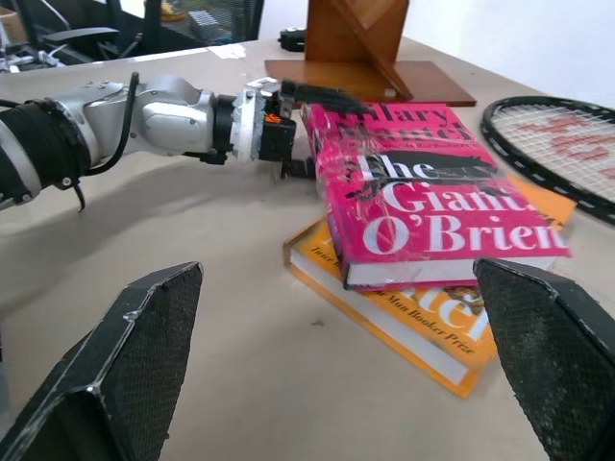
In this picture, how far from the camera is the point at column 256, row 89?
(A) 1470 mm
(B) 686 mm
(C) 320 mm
C
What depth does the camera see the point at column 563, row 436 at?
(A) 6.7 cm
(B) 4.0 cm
A
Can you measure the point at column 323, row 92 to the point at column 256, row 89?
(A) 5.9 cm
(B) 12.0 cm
A
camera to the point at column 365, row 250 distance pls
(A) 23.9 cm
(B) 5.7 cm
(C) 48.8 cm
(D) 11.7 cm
A
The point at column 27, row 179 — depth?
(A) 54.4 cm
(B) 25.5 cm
B
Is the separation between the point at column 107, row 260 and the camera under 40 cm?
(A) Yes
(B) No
A
